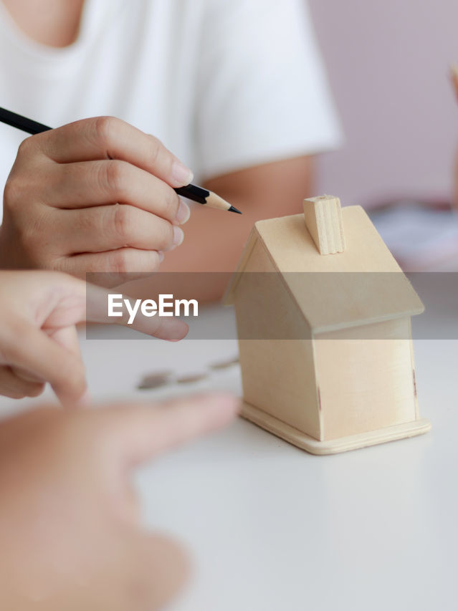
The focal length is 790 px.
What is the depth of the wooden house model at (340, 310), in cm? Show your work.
Endpoints: (325, 196), (325, 455)
Physical size ≈ 12.3 cm
Apparent size = 455 - 196 = 259 px
Distance = focal length · physical size / apparent size = 790 · 12.3 / 259 = 37.5 cm
